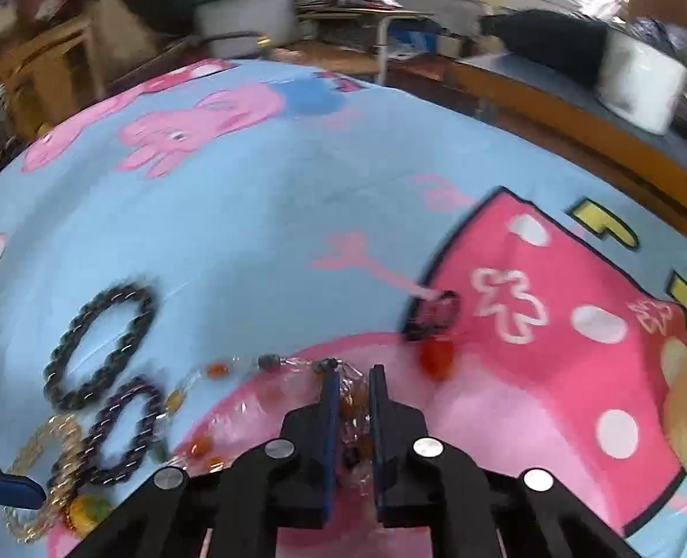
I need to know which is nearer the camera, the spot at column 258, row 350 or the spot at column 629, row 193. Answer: The spot at column 258, row 350 is in front.
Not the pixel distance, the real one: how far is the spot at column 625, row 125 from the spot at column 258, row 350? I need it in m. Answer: Best guess: 0.346 m.
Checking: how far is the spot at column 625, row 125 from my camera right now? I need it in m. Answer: The depth is 0.224 m.
